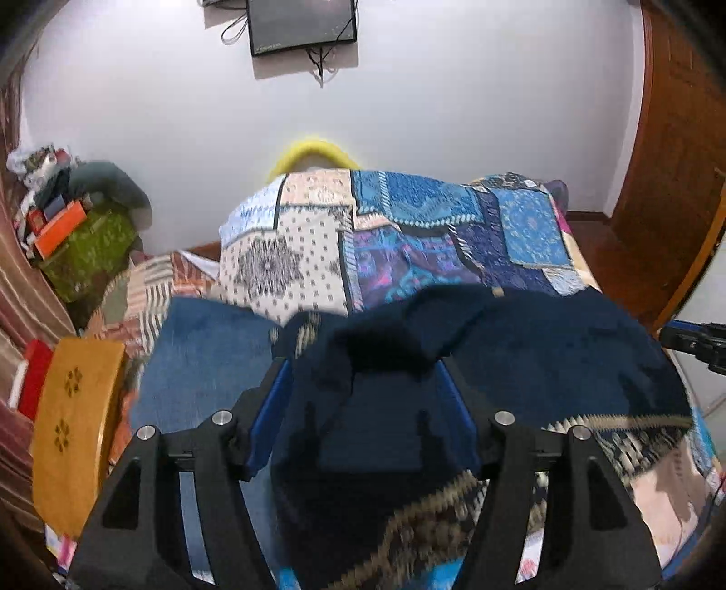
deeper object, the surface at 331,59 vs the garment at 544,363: The surface at 331,59
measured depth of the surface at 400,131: 108.9 cm
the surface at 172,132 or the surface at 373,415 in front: The surface at 373,415
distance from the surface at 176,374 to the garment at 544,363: 33.0 cm
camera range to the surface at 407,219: 50.2 cm
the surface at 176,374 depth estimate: 19.8 cm
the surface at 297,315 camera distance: 22.1 cm
